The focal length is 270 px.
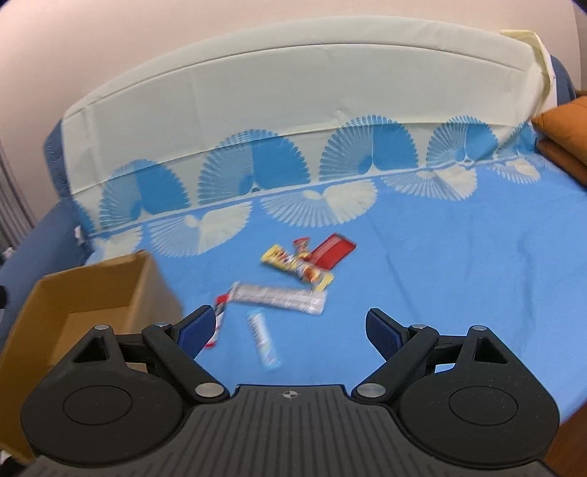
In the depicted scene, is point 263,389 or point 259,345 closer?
point 263,389

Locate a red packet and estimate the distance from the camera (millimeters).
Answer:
(332,251), 467 millimeters

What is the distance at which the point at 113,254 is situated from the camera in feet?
1.965

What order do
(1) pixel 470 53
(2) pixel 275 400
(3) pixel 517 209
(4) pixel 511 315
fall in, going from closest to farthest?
1. (2) pixel 275 400
2. (4) pixel 511 315
3. (3) pixel 517 209
4. (1) pixel 470 53

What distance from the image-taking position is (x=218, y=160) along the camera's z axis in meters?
0.598

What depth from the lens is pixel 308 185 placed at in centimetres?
64.6

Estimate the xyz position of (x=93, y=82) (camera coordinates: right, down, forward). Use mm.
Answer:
(-599, -496, 557)

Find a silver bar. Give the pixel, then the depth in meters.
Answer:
(279, 295), 0.416 meters

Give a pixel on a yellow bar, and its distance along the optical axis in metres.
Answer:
(297, 268), 0.434 metres

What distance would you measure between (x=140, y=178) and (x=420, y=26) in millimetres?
817

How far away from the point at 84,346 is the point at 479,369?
0.121 metres

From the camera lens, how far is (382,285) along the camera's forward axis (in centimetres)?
39.9

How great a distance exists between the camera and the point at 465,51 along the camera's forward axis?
0.502 meters

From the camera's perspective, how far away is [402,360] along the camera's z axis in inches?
2.72

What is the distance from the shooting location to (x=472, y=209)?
0.485 meters

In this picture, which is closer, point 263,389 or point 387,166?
point 263,389

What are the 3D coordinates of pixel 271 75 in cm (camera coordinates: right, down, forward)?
(-4.3, -37.7, 52.4)

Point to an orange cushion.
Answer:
[565,136]

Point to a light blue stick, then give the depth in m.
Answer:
(262, 339), 0.362 m

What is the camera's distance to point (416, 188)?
0.581 m

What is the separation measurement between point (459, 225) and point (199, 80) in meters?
0.628

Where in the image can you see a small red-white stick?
(219,312)
